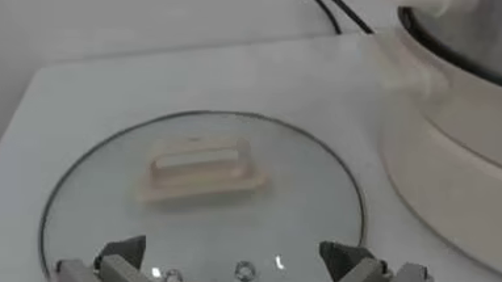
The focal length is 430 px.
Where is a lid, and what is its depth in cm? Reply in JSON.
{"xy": [225, 184], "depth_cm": 34.9}
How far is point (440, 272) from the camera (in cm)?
30.9
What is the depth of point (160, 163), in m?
0.352
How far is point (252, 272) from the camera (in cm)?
31.6
